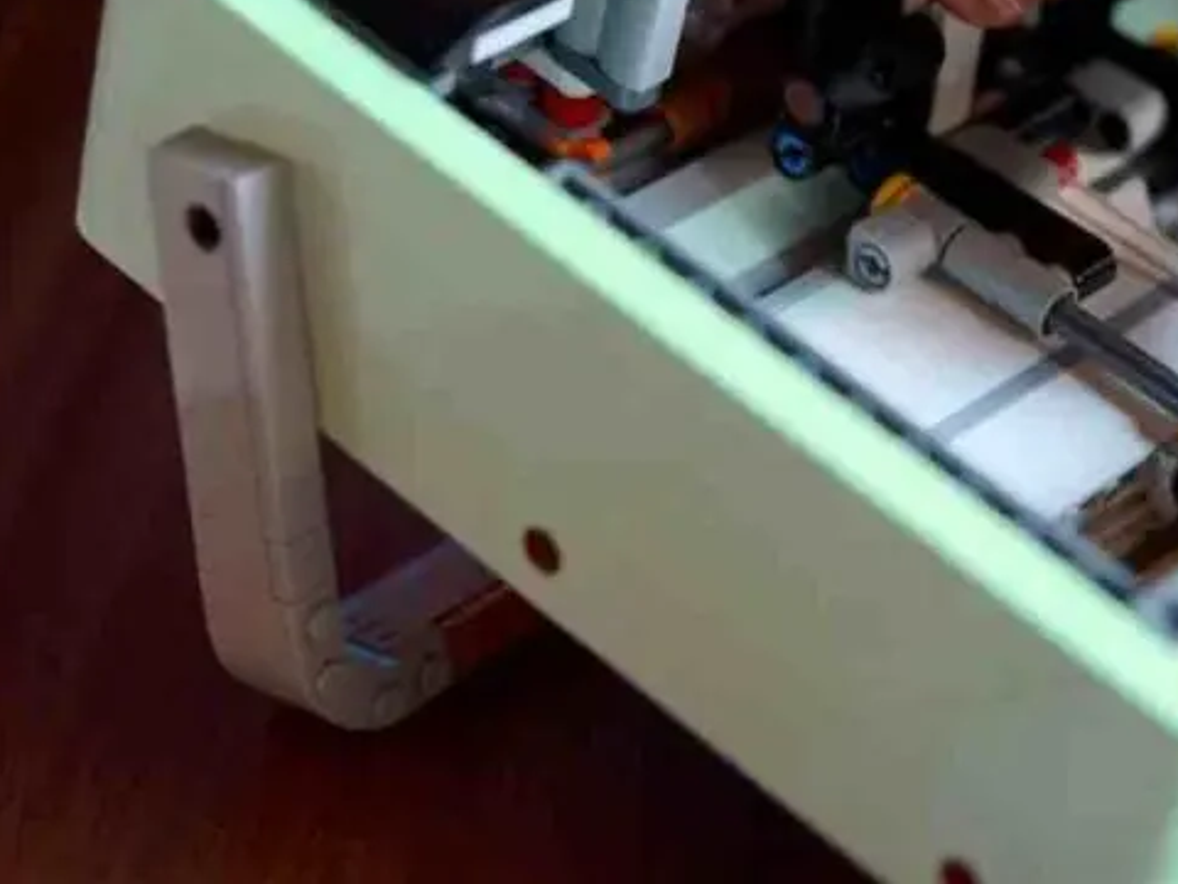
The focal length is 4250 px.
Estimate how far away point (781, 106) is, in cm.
55.1
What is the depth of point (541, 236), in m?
0.473
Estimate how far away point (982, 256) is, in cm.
53.3
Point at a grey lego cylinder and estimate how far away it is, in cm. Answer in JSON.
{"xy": [646, 15], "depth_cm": 51.9}
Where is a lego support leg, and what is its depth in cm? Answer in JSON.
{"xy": [288, 470], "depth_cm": 51.5}
